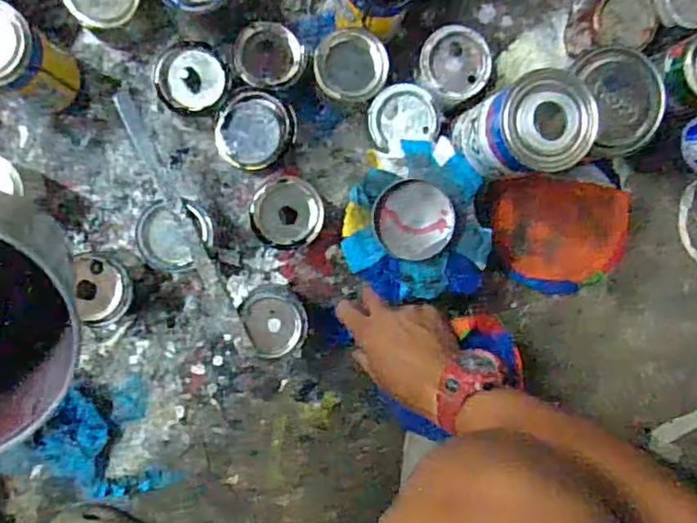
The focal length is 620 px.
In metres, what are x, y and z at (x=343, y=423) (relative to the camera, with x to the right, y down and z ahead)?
(-0.005, 0.186, 0.706)

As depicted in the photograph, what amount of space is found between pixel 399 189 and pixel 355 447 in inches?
12.21

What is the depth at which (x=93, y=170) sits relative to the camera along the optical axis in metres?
0.66

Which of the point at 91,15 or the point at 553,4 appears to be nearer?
the point at 91,15

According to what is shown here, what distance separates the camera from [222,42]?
66.7cm

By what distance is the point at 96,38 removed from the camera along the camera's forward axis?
0.65 m

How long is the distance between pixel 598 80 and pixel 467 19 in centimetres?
19.1

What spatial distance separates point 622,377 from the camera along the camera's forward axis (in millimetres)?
755

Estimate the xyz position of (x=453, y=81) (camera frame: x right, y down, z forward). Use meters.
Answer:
(0.110, -0.187, 0.636)

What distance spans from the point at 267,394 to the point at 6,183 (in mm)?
339

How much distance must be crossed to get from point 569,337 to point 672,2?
1.267ft

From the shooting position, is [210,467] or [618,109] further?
[210,467]

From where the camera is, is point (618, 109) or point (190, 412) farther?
point (190, 412)

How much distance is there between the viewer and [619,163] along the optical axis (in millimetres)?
725

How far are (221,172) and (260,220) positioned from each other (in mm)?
93

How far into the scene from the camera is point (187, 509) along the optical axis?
26.86 inches

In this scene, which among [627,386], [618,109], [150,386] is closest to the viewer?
[618,109]

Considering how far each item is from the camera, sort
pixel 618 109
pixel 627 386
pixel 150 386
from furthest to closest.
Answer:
pixel 627 386 > pixel 150 386 > pixel 618 109

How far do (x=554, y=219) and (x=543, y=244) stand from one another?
31 mm

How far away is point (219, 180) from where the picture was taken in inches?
26.53

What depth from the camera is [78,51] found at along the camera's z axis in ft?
2.14

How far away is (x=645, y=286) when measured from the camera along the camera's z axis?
0.74m

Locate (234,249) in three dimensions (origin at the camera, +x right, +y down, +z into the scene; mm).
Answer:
(-125, -13, 681)
